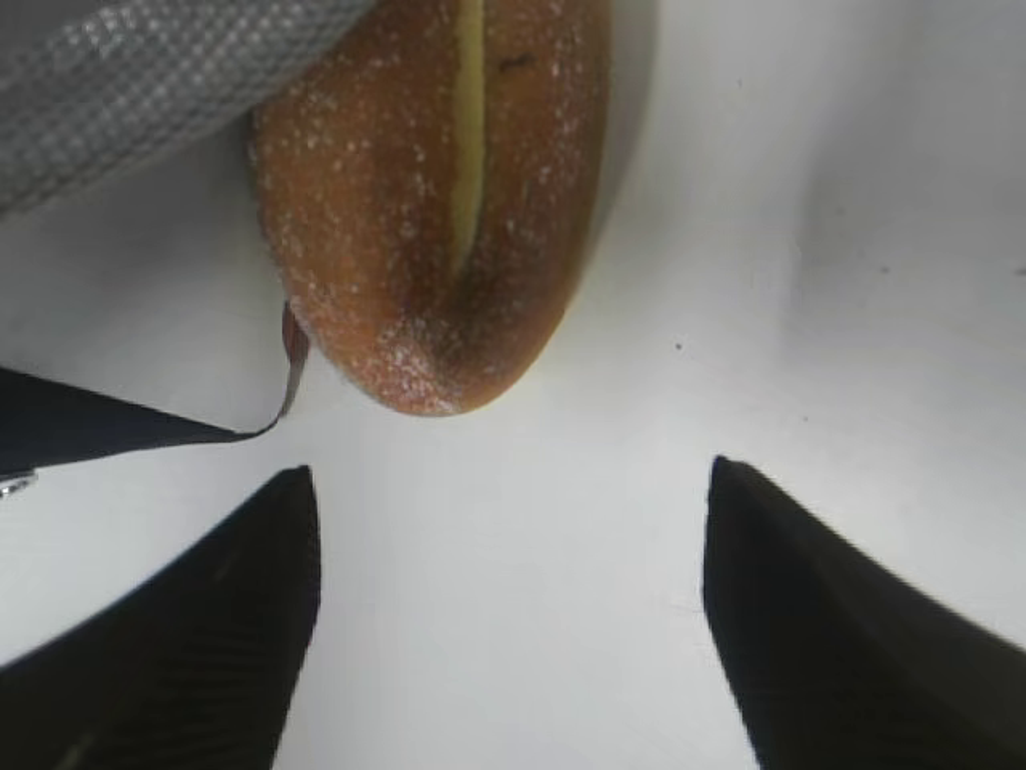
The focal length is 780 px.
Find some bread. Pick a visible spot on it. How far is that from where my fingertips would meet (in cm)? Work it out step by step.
Where the fingertips would meet: pixel (509, 520), depth: about 12.1 cm
Bread: pixel (435, 193), depth: about 13.1 cm
Forward = object depth - fingertip depth = 13.1 - 12.1 = 1.0 cm
Right of the fingertips: about -1.2 cm
Down from the fingertips: about -5.3 cm
Straight-line distance = sqrt(forward^2 + right^2 + down^2) = sqrt(1.0^2 + (-1.2)^2 + (-5.3)^2) = 5.5 cm
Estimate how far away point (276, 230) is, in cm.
14.5
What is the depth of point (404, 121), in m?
0.13
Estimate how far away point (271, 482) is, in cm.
11.2
